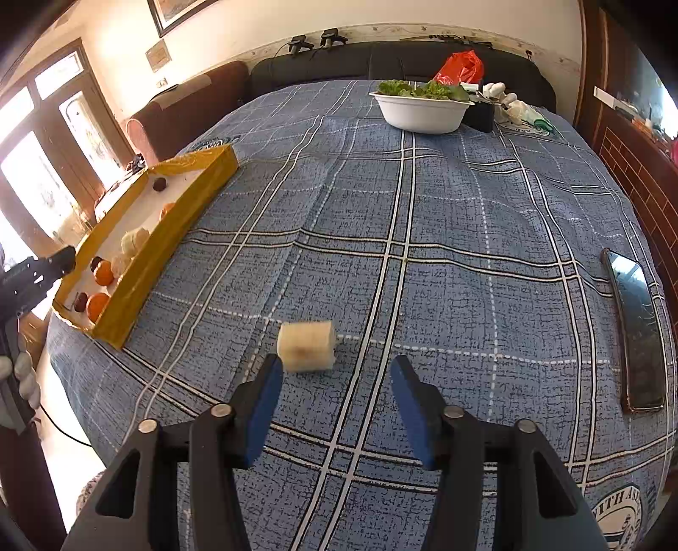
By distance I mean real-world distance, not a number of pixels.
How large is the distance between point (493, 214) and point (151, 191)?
1.772 ft

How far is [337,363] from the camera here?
16.0cm

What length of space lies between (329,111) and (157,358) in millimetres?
509

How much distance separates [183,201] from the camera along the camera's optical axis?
257 millimetres

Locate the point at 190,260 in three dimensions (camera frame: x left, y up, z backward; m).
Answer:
(0.155, 0.035, -0.247)

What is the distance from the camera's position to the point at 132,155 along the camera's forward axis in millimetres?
2174

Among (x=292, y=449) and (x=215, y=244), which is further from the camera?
(x=215, y=244)

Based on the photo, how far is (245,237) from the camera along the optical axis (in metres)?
0.248

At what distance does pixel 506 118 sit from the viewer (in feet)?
0.975

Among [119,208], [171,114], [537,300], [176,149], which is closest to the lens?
[537,300]

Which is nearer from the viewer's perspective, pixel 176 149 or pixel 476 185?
pixel 476 185

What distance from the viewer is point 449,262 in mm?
187

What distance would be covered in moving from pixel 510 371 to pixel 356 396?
0.323 ft

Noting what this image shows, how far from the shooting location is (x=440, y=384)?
0.455 feet

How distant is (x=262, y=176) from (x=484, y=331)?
310 mm

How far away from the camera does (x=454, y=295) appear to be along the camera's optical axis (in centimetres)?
17.2

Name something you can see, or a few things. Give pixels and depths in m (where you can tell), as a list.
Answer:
- red bag [459,68]
- black phone [635,335]
- black cup [478,115]: 0.286 m

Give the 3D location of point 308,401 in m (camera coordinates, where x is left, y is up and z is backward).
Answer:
(0.016, -0.065, -0.148)
